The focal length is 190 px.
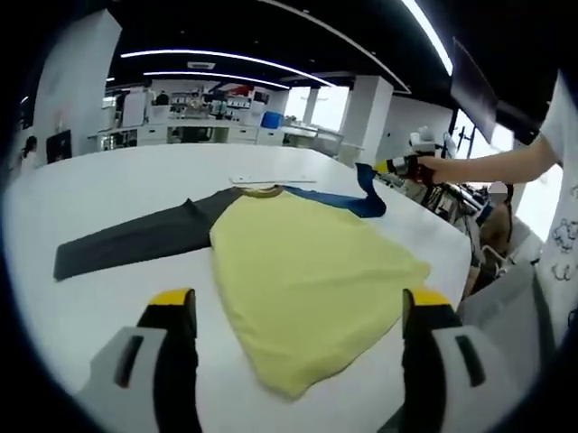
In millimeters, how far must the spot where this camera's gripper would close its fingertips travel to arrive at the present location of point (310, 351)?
106

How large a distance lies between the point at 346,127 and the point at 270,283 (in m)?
4.887

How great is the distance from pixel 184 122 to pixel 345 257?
8.902 ft

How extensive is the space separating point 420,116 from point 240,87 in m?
5.796

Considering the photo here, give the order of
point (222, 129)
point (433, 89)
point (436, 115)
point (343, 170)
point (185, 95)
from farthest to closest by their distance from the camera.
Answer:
point (185, 95) > point (436, 115) > point (433, 89) > point (222, 129) > point (343, 170)

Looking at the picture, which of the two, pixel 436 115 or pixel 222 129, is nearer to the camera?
pixel 222 129

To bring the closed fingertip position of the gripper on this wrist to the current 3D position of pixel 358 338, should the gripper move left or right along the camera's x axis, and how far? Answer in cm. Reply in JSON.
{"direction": "right", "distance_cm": 7.6}

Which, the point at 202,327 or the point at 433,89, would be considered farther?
the point at 433,89

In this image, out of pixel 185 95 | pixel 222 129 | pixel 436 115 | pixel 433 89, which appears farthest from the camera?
pixel 185 95

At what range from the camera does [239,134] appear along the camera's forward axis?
2.251 m

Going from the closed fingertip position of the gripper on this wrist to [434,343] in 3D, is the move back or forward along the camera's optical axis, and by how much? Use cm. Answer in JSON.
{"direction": "back", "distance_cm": 8.0}

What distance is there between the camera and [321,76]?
4.798 m

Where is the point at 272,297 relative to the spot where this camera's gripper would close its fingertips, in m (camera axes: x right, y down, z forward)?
(-0.029, 0.057, 0.096)

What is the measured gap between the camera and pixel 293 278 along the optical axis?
25.8 cm

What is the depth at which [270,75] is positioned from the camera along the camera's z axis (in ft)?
18.320

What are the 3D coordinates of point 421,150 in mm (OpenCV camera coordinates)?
(329, -164, 410)

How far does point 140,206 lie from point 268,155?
0.671 meters

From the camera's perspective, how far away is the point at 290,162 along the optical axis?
845 mm

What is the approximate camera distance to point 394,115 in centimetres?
445.8

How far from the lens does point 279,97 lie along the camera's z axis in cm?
630.5

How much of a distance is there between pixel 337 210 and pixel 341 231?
86 millimetres

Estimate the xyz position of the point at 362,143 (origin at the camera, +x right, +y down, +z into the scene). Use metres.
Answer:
(1.525, -1.591, 4.090)

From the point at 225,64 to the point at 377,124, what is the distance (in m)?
5.076

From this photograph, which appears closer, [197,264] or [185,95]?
[197,264]

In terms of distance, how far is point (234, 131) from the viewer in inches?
86.51

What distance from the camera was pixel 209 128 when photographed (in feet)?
9.554

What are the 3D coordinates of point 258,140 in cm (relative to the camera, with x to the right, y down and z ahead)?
(-52.6, -97.1, 242.6)
